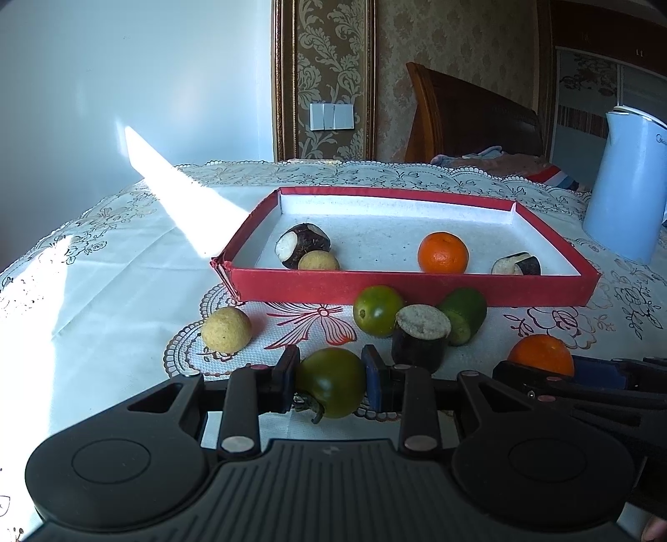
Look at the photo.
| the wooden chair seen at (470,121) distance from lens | 51 inches |
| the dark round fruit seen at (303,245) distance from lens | 9 inches |
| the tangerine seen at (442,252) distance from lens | 9 inches |
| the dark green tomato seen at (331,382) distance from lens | 5 inches |
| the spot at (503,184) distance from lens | 23 inches |
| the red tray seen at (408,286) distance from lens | 8 inches |
